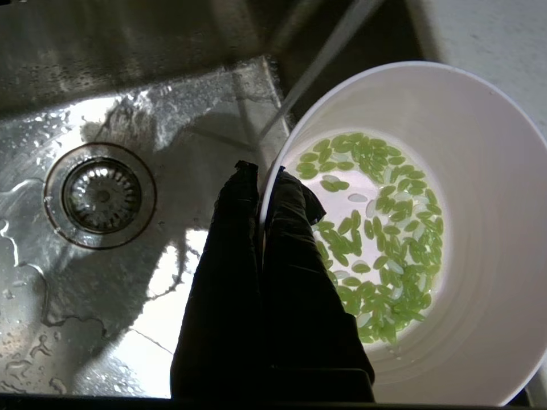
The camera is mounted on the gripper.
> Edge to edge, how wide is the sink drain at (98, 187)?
0.117 meters
